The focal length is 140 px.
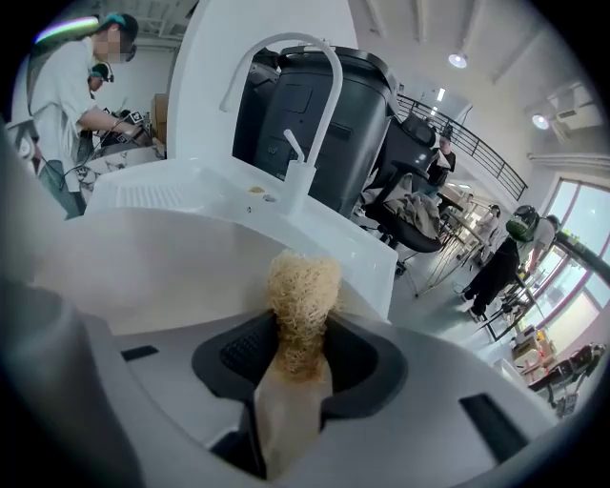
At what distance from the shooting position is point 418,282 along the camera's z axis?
3.662ft

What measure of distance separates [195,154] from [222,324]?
62.2cm

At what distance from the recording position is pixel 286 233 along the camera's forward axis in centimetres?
29.7

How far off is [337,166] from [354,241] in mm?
386

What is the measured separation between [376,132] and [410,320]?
113.1cm

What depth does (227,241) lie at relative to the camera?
0.135m

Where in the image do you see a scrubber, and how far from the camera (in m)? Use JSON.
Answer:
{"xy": [303, 295], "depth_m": 0.086}

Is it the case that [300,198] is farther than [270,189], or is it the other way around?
[270,189]

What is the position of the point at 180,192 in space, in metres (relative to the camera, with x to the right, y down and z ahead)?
(-0.355, -0.141, 0.331)

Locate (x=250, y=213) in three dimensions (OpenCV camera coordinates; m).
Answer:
(-0.134, -0.068, 0.350)

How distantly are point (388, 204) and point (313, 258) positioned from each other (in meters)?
0.922

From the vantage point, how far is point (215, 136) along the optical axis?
0.433 metres

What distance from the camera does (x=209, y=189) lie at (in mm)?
395

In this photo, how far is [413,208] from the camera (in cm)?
79.4

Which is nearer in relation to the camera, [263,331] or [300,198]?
[263,331]

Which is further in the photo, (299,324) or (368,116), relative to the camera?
(368,116)

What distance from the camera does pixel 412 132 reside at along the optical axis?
72.9 centimetres

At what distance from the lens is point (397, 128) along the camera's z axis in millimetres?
725
